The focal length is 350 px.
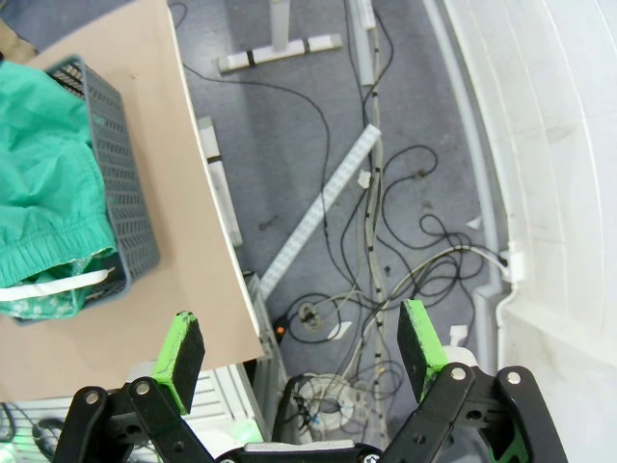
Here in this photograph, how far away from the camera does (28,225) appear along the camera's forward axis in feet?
0.798

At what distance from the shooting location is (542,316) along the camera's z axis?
1.105 meters

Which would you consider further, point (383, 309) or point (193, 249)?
point (383, 309)

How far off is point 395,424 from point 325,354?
0.530 meters

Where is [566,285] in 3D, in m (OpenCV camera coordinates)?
(0.913, 0.156, 1.003)

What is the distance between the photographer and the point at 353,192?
1364 mm

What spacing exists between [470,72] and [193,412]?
61.04 inches

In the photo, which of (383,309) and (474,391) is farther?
(383,309)

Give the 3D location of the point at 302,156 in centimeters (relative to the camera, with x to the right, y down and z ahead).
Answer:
(-2.5, -32.8, 134.6)

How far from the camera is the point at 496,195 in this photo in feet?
4.443

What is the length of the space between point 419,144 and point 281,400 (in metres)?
1.173

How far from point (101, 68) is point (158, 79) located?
0.356 feet

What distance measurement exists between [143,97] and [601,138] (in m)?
1.083

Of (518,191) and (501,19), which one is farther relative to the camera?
(518,191)

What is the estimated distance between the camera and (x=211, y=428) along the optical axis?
25.57 inches

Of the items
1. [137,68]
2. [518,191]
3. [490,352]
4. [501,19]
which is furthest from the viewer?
[490,352]

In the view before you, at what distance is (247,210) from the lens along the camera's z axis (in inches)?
53.45

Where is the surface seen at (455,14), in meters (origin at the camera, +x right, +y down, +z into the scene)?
(0.630, -0.970, 1.195)

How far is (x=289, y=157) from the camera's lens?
1.345 metres

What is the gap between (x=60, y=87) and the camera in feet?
1.050

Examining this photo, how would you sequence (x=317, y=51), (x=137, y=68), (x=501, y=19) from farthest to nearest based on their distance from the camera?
(x=317, y=51)
(x=501, y=19)
(x=137, y=68)

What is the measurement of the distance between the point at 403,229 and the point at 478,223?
1.162 ft

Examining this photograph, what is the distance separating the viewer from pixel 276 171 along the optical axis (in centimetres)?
134.7
